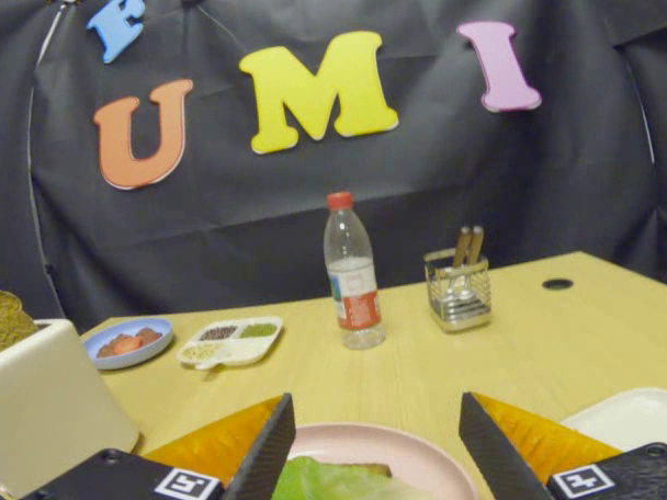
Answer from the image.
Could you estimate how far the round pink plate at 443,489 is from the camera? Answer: 174 mm
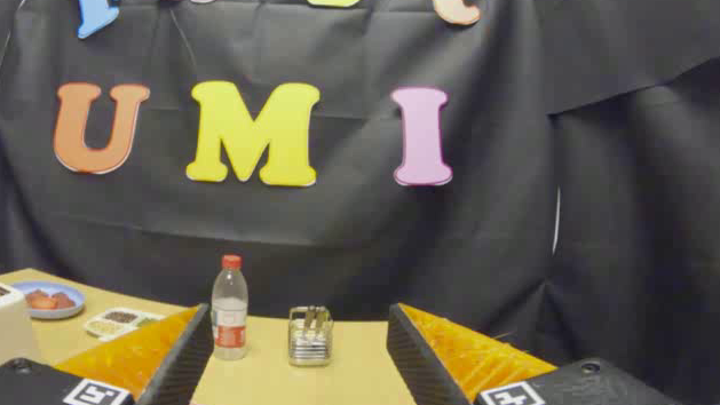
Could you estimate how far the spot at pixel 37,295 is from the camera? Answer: 562 mm
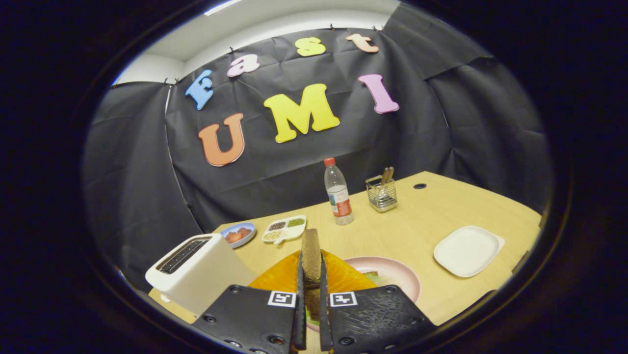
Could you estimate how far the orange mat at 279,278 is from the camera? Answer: 85 mm
